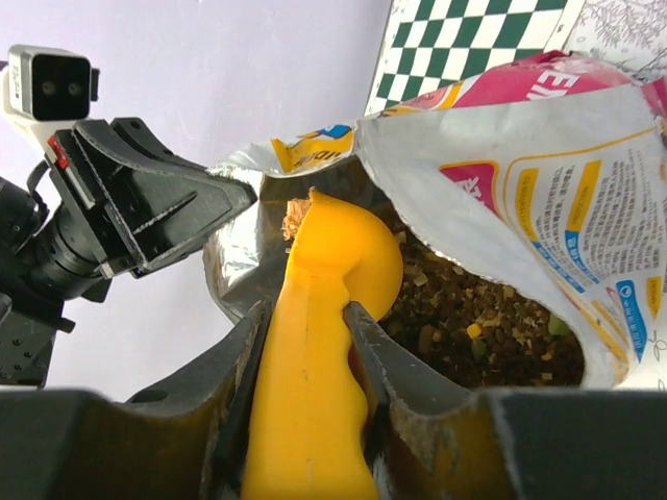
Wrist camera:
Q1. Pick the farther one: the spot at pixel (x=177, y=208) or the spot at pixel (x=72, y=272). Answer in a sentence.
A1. The spot at pixel (x=72, y=272) sits farther back.

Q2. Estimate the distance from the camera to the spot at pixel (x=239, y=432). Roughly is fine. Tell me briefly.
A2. Approximately 79 mm.

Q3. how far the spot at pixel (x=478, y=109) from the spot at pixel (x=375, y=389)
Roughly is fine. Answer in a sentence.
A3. That's roughly 163 mm.

